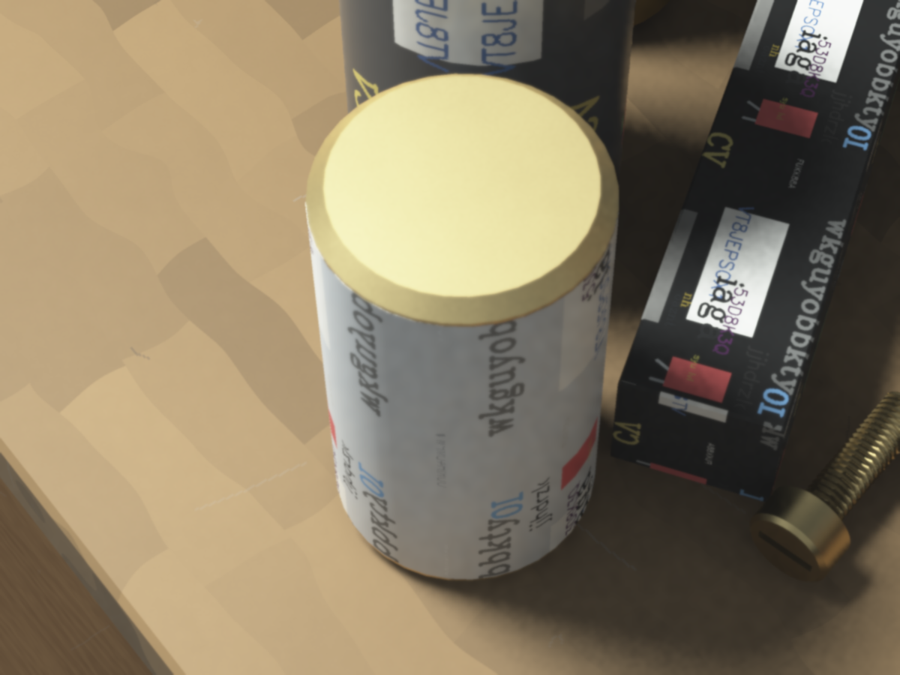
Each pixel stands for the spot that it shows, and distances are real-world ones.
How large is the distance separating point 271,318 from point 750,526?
141mm

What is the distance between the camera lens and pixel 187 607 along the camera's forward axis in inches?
20.94

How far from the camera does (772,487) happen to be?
538mm

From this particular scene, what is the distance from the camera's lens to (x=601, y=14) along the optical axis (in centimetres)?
50.1

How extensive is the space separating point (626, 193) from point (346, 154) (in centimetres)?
16.3

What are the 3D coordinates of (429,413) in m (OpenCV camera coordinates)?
(-0.004, 0.016, 0.466)

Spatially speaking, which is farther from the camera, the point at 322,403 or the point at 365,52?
the point at 322,403

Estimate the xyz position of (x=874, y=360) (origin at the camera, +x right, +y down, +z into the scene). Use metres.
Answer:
(0.112, 0.006, 0.569)

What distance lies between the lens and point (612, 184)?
45.3 cm

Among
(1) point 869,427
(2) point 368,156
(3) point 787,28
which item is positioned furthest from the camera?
(3) point 787,28

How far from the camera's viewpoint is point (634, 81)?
623mm

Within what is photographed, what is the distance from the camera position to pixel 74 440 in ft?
1.832

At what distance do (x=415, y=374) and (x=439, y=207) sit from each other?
3.6 centimetres

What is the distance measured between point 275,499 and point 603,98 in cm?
13.1

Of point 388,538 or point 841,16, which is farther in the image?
point 841,16

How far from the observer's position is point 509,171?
1.481 ft

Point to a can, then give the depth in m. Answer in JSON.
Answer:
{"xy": [463, 319], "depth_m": 0.435}

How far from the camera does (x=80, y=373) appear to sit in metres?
0.570
